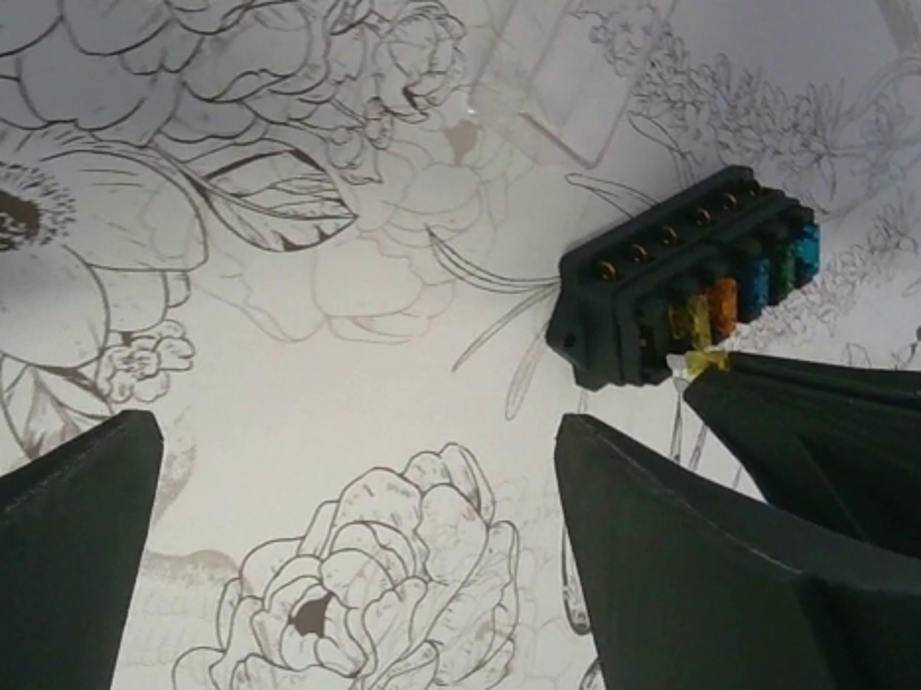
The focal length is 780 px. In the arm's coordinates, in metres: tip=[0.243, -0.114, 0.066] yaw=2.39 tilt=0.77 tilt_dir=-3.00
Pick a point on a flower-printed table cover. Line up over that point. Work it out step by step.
Flower-printed table cover: at (101, 135)
Spot straight below the gripper: (213, 340)
Error right in the picture: about -0.024 m
Error up in the picture: about 0.053 m
Picture right, in the arm's axes = (cos(yaw), sin(yaw)) = (cos(2.39), sin(2.39)) = (-0.731, 0.683)
Picture up, in the arm's axes = (-sin(yaw), cos(yaw)) = (-0.683, -0.731)
Move = error right * picture right + error up * picture up = -0.024 * (-0.731, 0.683) + 0.053 * (-0.683, -0.731) = (-0.019, -0.055) m
Goal = tip + move = (0.243, -0.114) + (-0.019, -0.055) = (0.224, -0.169) m
Distance to move = sqrt((-0.019)^2 + (-0.055)^2) = 0.058 m
Lined up already (within 0.02 m)? 0.058 >= 0.02, so no
